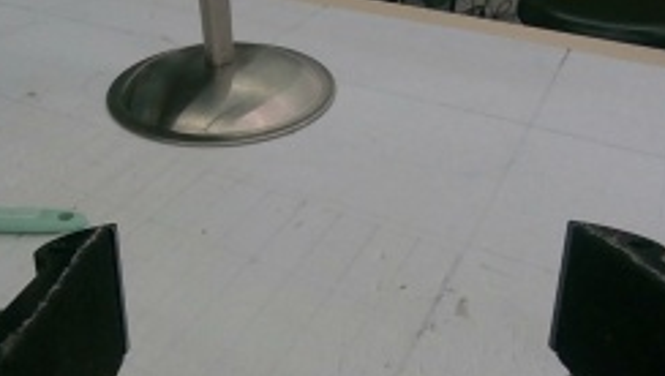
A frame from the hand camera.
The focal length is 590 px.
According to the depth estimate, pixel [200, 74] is 37.8 cm from the camera.
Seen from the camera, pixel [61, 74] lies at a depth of 40.6 cm.
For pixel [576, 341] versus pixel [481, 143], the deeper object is pixel [481, 143].
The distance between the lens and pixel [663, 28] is 110.3 cm.
